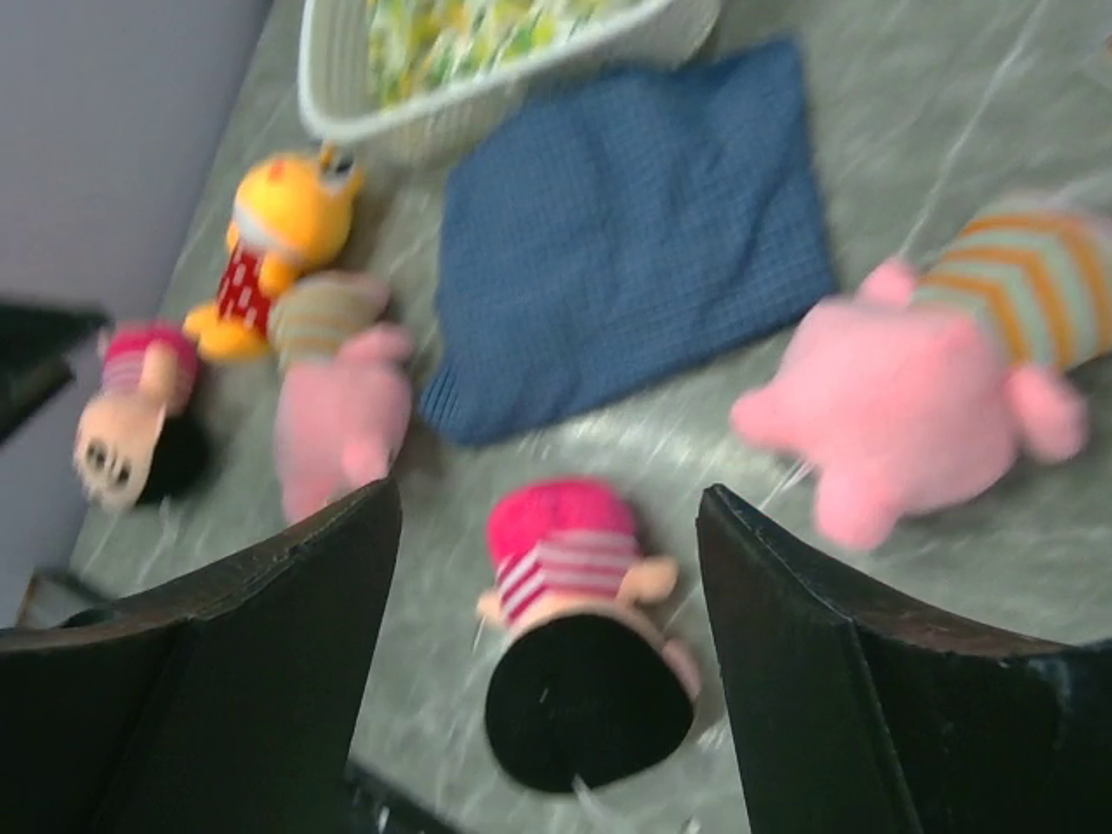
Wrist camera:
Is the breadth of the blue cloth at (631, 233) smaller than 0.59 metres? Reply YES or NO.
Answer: YES.
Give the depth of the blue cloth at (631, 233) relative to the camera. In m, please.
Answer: 0.445 metres.
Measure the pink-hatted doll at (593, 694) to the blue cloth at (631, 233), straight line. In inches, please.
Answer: My estimate is 11.0 inches.
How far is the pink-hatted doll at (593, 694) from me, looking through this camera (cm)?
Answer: The depth is 33.9 centimetres.
